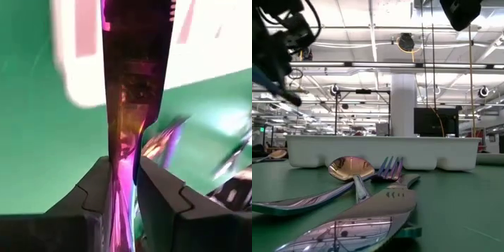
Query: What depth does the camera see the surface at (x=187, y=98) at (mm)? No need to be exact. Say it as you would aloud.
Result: three hundred thirty-two millimetres
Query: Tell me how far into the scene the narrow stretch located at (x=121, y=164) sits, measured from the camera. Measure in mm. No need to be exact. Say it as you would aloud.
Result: ninety-six millimetres
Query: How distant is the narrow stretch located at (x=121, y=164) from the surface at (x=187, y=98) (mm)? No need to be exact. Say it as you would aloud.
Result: two hundred fifty-eight millimetres
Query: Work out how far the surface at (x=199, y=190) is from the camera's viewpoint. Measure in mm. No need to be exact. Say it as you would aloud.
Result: five hundred thirty-three millimetres
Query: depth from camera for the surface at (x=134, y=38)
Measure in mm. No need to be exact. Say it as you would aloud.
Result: seventy-seven millimetres
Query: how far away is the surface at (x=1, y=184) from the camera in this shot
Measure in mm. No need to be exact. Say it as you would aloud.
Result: two hundred twelve millimetres
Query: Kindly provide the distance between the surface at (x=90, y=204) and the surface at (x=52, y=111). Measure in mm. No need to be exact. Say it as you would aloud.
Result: one hundred sixty-three millimetres
